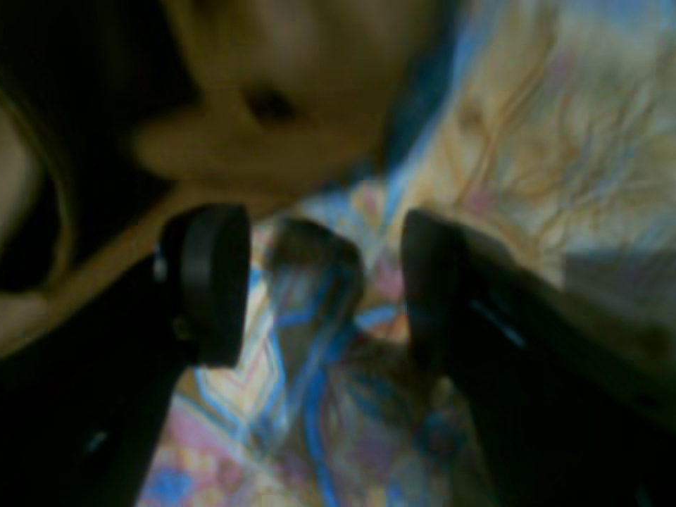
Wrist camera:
Given 5.6 cm, is the spot at 593,324 nearer the camera than that?
A. Yes
B. No
B
What's the distance to the spot at 249,478 from the camera position?
A. 21.3 cm
B. 13.7 cm
B
How far away does the spot at 265,341 sit from the point where this was shot?
A. 7.3 cm
B. 25.6 cm
C. 48.1 cm
D. 13.7 cm
D
What's the camera depth reading for the spot at 205,470?
A. 14.1 cm
B. 6.9 cm
C. 3.4 cm
D. 1.7 cm
A
Depth estimate for the spot at 619,107, please.
A. 11.7 cm
B. 23.6 cm
A
How far into the scene is the spot at 421,55, counting from the camera?
A. 12.7 cm
B. 6.6 cm
A
What's the as-the-crow-flies distance from the spot at 249,478 to the spot at 265,341?
A. 5.0 cm
B. 1.0 cm
C. 2.3 cm
A
Find out if the spot at 597,279 is farther than 25 cm from the camera
A. Yes
B. No
B
